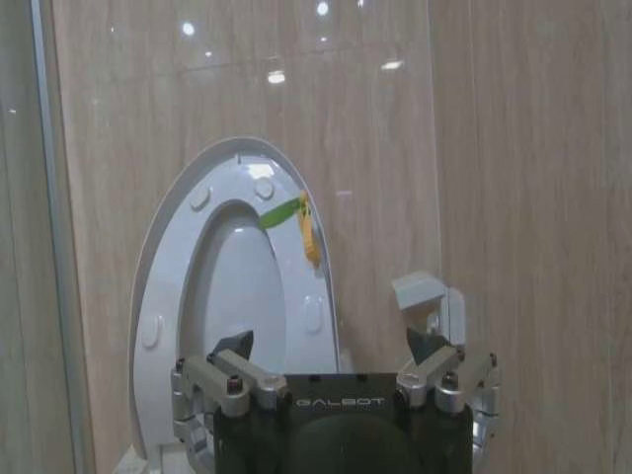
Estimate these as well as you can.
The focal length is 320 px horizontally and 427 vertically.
(1) If I'm looking through this camera, how far away is point (434, 209), in centimeters?
Solution: 88.1
(2) Need to know the nearer one: point (287, 163) or point (134, 135).
Solution: point (287, 163)
(3) I'm trying to figure out if point (158, 450) or point (587, 98) is closer to the camera. Which?
Solution: point (587, 98)
